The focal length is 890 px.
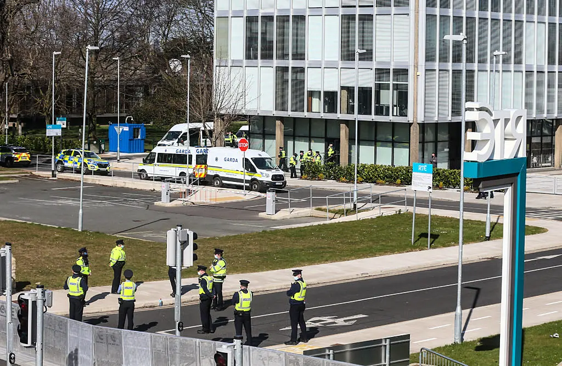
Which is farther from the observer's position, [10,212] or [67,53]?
[67,53]

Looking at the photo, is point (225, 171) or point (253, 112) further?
point (253, 112)

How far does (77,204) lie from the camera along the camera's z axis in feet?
147

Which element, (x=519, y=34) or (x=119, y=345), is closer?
(x=119, y=345)

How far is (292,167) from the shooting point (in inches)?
2281

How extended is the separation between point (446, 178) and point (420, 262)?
21.8m

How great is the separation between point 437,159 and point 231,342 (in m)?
40.4

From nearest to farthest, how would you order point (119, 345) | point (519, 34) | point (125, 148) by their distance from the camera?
point (119, 345) < point (519, 34) < point (125, 148)

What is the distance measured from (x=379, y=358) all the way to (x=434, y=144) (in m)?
42.9

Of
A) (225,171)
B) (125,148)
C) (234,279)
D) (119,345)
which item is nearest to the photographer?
(119,345)

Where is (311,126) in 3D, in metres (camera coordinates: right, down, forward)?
(2.10, -3.88, 61.19)

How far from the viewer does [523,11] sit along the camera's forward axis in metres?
61.0

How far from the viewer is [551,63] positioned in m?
63.6

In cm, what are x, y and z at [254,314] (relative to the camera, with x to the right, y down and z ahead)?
(-69, 349, 2341)

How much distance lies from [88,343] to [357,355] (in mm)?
5260

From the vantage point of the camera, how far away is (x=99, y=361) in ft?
55.7

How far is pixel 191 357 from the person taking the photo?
50.9 ft

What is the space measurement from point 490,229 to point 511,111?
794 inches

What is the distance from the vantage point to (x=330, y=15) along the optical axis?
191 feet

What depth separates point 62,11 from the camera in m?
79.3

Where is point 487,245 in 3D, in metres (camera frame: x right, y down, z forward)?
(8.05, 2.45, 34.53)

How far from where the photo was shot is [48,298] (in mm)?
15250

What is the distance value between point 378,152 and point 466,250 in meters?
24.9
